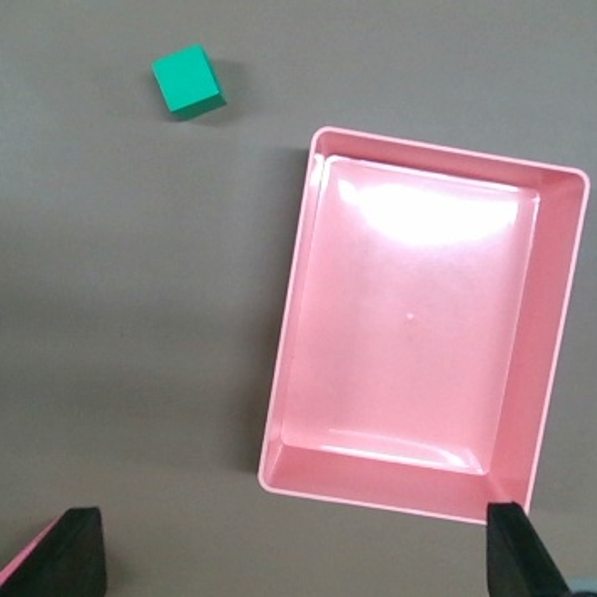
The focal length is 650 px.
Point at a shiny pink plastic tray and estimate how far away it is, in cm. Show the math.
Position in the image: (433, 273)
Edges: (286, 307), (557, 352)
Size in the image = √((557 − 286)² + (352 − 307)²) = 275 px
Actual size ≈ 25.5 cm
Distance = focal length × actual size / size in the image = 650 × 25.5 / 275 = 60.3 cm
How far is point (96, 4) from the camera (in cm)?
63.5
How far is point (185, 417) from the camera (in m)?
0.665
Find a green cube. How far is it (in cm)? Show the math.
Position in the image: (187, 79)
Edges: (175, 52), (200, 112)
Size in the image = √((200 − 175)² + (112 − 52)²) = 65 px
Actual size ≈ 5.8 cm
Distance = focal length × actual size / size in the image = 650 × 5.8 / 65 = 58.0 cm
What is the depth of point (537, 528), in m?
0.677
